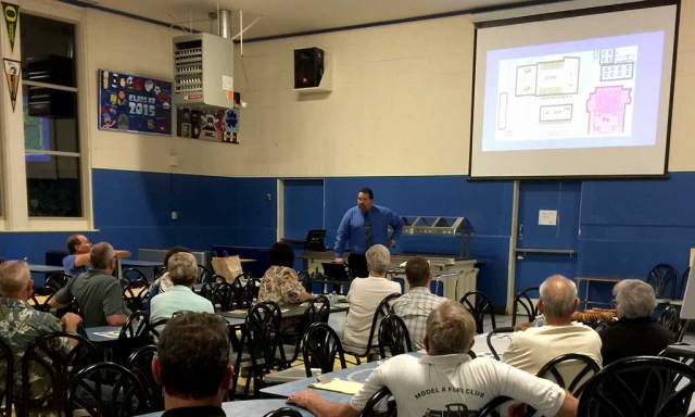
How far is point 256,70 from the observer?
9406mm

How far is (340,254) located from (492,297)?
230 cm

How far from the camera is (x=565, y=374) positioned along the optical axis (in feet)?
7.45

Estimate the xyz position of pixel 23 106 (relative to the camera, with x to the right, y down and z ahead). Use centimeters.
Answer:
(-424, -133, 710)

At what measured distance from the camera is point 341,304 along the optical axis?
15.1 ft

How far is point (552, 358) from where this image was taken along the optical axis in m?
2.26

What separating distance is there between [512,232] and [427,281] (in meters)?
4.06

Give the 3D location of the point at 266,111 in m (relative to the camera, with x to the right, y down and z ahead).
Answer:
(-1.39, -1.67, 9.34)

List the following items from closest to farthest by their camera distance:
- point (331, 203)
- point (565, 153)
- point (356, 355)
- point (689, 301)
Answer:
1. point (689, 301)
2. point (356, 355)
3. point (565, 153)
4. point (331, 203)

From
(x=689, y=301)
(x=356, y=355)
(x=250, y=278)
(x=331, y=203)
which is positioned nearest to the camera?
(x=689, y=301)

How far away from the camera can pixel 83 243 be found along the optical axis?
16.8ft

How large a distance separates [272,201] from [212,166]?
1.18m

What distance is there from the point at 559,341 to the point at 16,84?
23.7 ft

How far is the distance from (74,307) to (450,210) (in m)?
5.12

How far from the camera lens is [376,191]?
830cm

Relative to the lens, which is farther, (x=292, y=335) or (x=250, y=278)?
(x=250, y=278)

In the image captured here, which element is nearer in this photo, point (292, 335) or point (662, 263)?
point (292, 335)

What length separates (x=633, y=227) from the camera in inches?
255

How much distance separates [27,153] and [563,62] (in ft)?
23.1

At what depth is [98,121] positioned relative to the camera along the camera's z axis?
7.70 metres

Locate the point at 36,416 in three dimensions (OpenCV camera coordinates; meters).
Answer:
(-1.89, 1.26, 3.30)

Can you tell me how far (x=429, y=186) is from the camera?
7867mm
